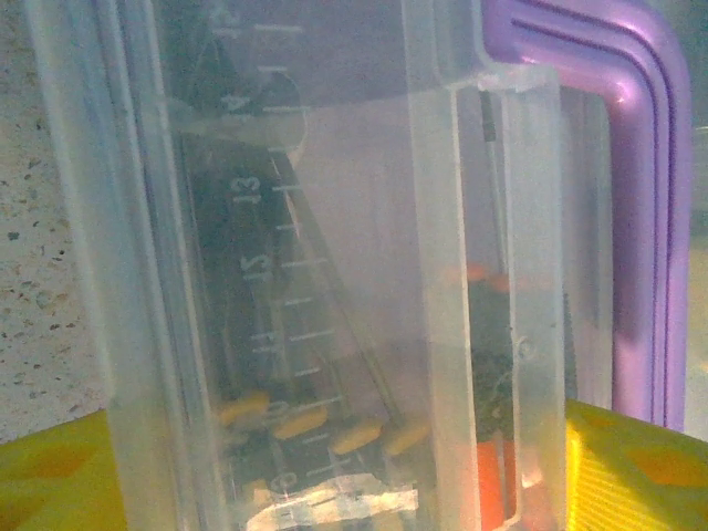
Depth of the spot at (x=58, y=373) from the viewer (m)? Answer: It's roughly 0.151 m from the lens.
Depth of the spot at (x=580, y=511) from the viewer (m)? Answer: It's roughly 0.076 m from the lens.
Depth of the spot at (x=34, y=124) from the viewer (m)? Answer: It's roughly 0.143 m from the lens.
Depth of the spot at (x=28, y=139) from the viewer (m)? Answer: It's roughly 0.142 m from the lens.
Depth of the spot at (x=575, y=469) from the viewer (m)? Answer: It's roughly 0.077 m from the lens.
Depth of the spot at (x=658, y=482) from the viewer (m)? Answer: It's roughly 0.061 m from the lens.
